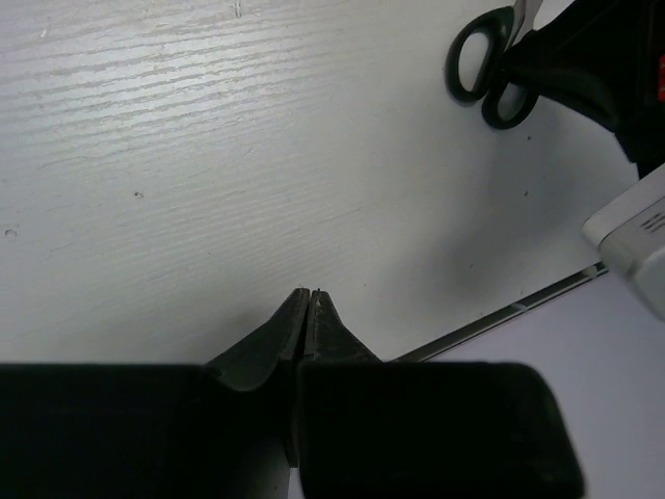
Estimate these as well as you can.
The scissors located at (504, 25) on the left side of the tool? No.
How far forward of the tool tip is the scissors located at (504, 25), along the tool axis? 0.167 m.
